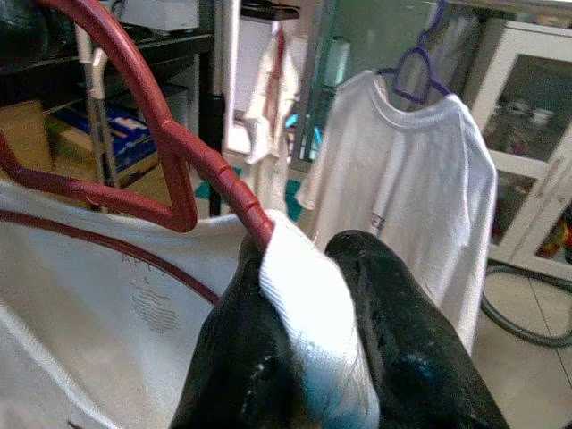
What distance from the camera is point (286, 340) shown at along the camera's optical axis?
0.06m

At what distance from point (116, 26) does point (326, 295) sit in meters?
0.09

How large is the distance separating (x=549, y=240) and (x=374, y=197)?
3.622 ft

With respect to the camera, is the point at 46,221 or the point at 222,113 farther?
the point at 222,113

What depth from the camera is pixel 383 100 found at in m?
0.50

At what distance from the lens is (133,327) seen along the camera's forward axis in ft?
0.62

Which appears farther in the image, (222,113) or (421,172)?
(222,113)

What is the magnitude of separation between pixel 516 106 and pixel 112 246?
138.7cm

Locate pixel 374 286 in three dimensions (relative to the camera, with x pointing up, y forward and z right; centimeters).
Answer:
(-1.3, 6.5, 1.6)

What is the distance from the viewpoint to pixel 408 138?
471 millimetres

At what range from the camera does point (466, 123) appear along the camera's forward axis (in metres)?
0.38

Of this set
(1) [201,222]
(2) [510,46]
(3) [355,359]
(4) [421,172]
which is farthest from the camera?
(2) [510,46]

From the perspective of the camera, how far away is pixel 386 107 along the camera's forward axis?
49.4cm

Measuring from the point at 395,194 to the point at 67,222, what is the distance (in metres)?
0.42

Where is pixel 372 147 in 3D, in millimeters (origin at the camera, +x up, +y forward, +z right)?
(96, 539, 128)

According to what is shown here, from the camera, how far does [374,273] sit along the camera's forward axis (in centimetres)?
6.7

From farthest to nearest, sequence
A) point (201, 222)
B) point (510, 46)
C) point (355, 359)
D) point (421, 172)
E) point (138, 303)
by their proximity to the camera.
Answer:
point (510, 46), point (421, 172), point (138, 303), point (201, 222), point (355, 359)

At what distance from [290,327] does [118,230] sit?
0.402ft

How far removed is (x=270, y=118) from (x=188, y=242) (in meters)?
0.45

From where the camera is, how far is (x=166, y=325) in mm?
178

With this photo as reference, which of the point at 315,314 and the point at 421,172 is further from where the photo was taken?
the point at 421,172

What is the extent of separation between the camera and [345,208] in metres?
0.62

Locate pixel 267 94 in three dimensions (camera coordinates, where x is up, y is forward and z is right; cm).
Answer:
(17.6, 54.3, -2.8)
